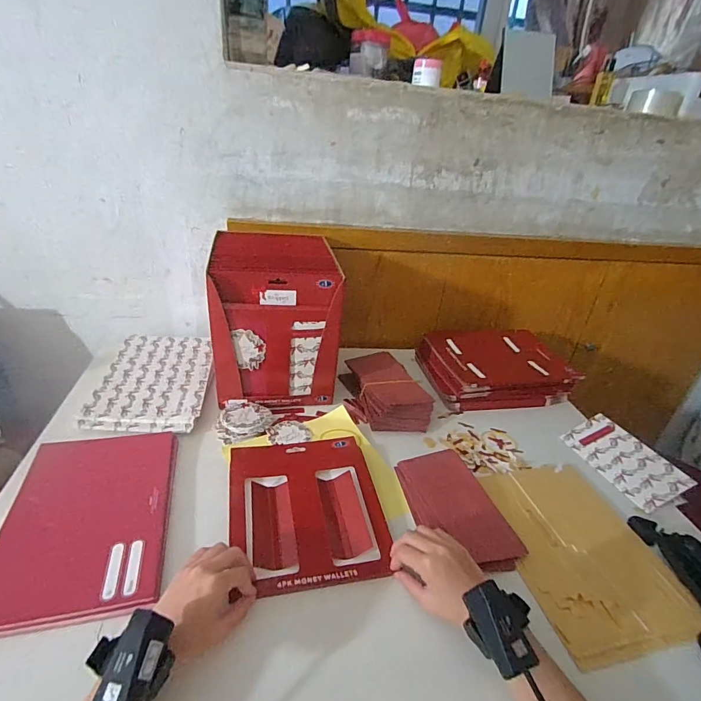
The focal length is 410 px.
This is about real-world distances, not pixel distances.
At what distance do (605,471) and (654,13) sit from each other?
1571mm

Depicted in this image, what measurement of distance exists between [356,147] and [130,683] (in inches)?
32.66

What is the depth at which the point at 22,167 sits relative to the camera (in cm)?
72.6

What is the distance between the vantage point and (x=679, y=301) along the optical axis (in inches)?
45.50

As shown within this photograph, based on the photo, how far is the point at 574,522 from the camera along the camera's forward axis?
0.556 meters

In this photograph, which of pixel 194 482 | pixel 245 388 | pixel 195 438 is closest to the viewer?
pixel 194 482

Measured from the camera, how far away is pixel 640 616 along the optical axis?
44.7cm

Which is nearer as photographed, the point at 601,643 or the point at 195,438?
the point at 601,643

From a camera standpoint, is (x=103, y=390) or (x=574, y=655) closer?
(x=574, y=655)

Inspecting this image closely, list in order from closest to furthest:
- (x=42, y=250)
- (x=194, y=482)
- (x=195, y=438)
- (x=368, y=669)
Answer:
(x=368, y=669), (x=194, y=482), (x=195, y=438), (x=42, y=250)

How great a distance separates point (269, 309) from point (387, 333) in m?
0.401

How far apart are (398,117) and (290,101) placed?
198 mm

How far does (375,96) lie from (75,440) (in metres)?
0.759

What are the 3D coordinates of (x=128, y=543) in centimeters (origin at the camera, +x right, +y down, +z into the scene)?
(-25.7, 22.5, 46.0)

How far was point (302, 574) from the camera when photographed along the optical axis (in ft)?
1.487

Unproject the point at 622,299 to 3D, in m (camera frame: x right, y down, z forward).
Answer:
(0.726, -0.131, 1.124)

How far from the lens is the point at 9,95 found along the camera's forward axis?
0.683 metres

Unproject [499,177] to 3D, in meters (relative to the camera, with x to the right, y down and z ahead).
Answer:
(0.307, -0.354, 0.883)

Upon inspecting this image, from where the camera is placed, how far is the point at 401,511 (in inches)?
21.86

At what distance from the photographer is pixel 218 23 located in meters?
0.688

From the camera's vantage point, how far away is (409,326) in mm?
984

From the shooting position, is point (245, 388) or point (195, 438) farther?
point (245, 388)

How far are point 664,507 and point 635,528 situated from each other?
0.075 m
